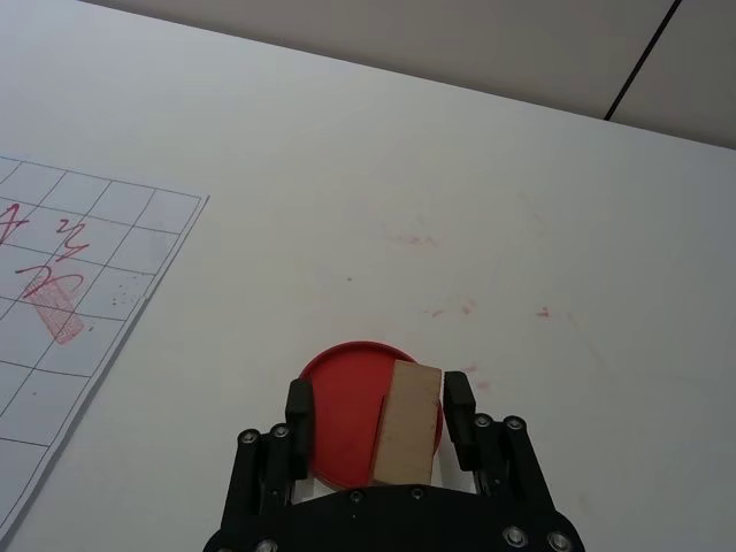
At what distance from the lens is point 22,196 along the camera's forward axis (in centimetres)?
23.6

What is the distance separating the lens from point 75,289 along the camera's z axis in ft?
0.680

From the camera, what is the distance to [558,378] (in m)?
0.215

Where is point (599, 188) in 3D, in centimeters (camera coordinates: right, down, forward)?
(16.1, -6.2, 31.5)

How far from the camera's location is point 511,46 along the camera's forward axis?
0.356 m

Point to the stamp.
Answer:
[408,420]

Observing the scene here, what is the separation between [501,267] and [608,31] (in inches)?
8.84

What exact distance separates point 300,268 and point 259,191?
0.062 m

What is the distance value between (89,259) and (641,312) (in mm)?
291

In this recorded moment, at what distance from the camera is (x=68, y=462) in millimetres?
163

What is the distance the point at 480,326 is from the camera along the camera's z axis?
22.8cm

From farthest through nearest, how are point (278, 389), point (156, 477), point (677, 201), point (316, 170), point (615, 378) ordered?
point (677, 201), point (316, 170), point (615, 378), point (278, 389), point (156, 477)

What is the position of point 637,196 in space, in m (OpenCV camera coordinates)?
(0.188, -0.056, 0.315)

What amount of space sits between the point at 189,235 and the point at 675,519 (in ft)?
0.840

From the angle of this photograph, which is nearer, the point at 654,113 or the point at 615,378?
the point at 615,378

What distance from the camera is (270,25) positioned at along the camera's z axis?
36.9cm

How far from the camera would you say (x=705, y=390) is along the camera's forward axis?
224 millimetres

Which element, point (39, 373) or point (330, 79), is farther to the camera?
point (330, 79)
